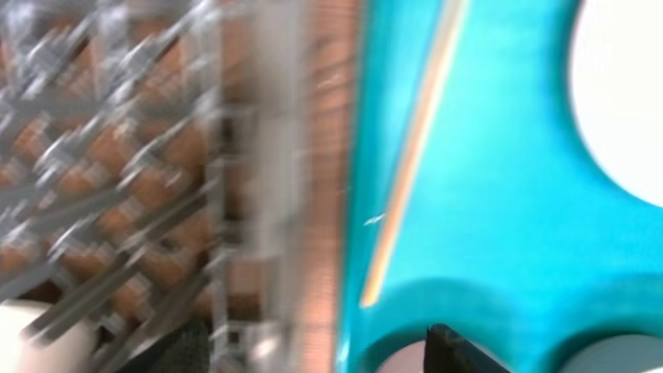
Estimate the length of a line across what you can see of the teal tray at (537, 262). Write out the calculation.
Actual size ≈ 19.4 cm
Edges: (349, 205), (654, 205)
Size in the image = 654 − 349 = 305 px
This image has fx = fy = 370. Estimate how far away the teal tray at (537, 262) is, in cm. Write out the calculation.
Distance from the camera = focal length × actual size / size in the image = 370 × 19.4 / 305 = 23.5 cm
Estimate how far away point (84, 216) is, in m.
0.24
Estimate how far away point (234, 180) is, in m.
0.23
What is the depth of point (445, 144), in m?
0.23
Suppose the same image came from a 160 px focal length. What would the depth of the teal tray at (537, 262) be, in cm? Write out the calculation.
Distance from the camera = focal length × actual size / size in the image = 160 × 19.4 / 305 = 10.2 cm
